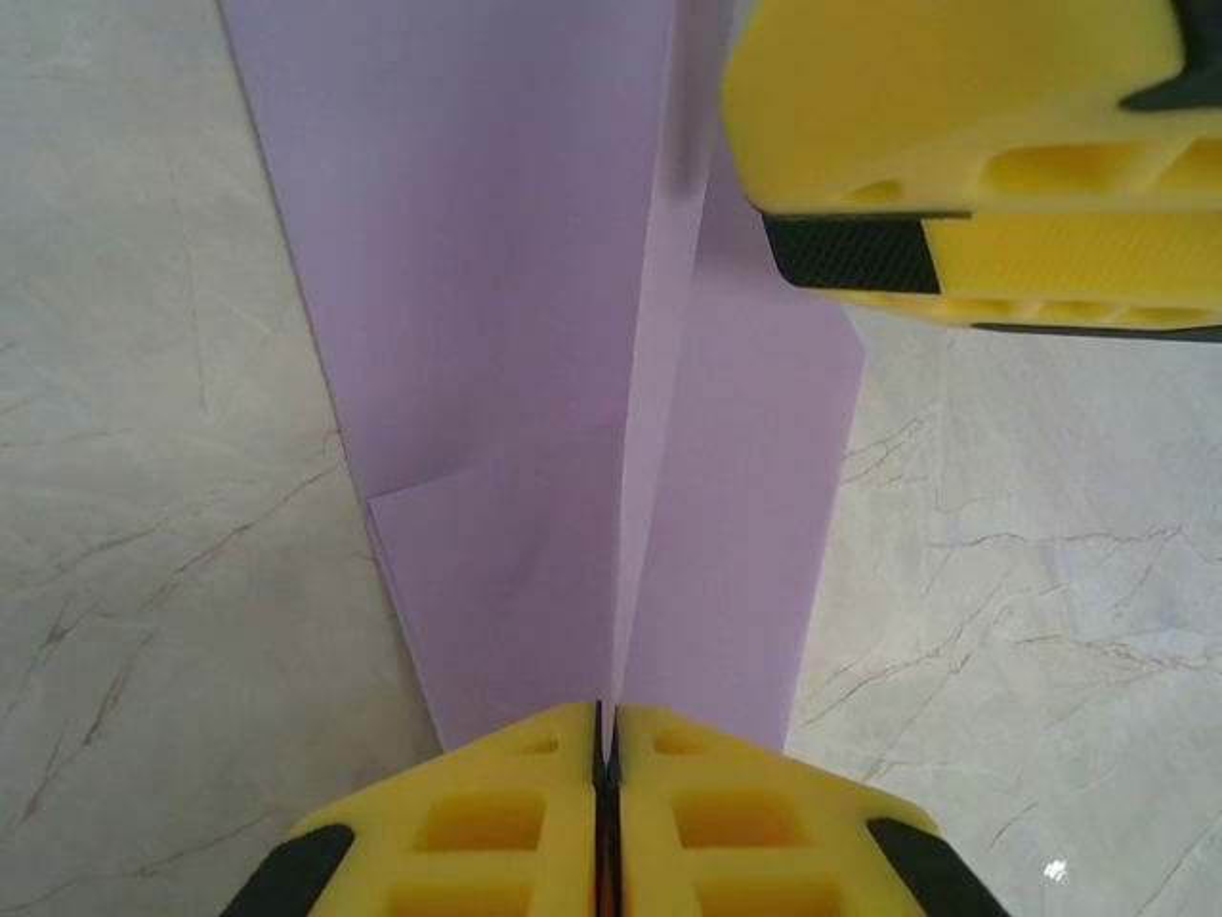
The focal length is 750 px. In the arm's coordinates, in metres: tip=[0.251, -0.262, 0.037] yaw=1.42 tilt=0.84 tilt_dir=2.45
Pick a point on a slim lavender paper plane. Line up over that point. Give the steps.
Slim lavender paper plane: at (489, 224)
Where the gripper would land: (534, 729)
Error right in the image ≈ -0.011 m
Error up in the image ≈ 0.078 m
Image right, in the arm's axes = (cos(yaw), sin(yaw)) = (cos(1.42), sin(1.42)) = (0.150, 0.989)
Image up, in the arm's axes = (-sin(yaw), cos(yaw)) = (-0.989, 0.150)
Move = error right × image right + error up × image up = -0.011 × (0.150, 0.989) + 0.078 × (-0.989, 0.150) = (-0.079, 0.001) m
Target = tip + move = (0.251, -0.262) + (-0.079, 0.001) = (0.172, -0.261) m
Distance to move = √((-0.079)² + 0.001²) = 0.079 m
Already lined up (within 0.02 m)? 0.079 ≥ 0.02, so no
